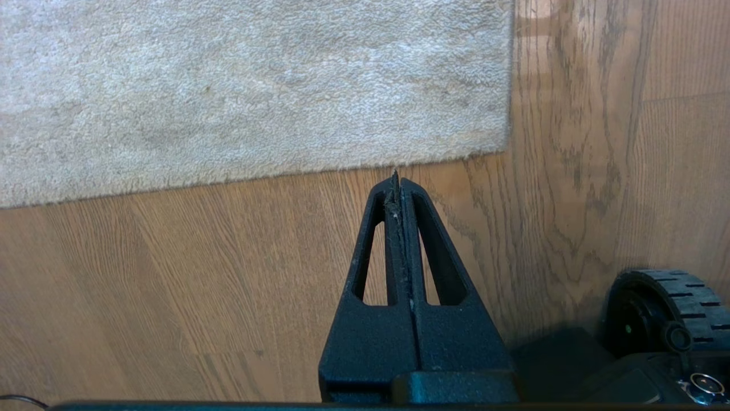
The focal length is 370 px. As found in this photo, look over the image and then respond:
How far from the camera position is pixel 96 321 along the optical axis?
587 mm

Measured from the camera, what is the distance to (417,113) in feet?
1.350

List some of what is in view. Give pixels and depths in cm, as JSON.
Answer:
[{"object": "black wheel", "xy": [662, 307], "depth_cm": 42.7}]

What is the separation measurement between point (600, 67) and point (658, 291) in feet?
0.872

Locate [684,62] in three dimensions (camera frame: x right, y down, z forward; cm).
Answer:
(35.0, -16.6, 39.8)

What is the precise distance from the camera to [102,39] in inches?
15.91

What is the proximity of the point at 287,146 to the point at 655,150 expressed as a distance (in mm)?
443

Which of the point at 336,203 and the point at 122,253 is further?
the point at 122,253

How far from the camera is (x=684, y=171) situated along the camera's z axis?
447 millimetres

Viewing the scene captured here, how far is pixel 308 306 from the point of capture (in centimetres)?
55.2

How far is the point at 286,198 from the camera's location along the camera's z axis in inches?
18.98

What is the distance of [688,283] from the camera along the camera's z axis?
41.9cm

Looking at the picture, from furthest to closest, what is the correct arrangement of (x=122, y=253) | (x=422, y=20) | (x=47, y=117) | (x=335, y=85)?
(x=122, y=253) > (x=47, y=117) > (x=335, y=85) > (x=422, y=20)

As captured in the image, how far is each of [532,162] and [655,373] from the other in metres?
0.246

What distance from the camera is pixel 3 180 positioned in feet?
1.586

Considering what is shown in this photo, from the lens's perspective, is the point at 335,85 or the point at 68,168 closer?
the point at 335,85

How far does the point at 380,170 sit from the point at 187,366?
464 millimetres

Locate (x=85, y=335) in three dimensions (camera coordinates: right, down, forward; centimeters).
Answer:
(-45.8, 19.8, 60.0)
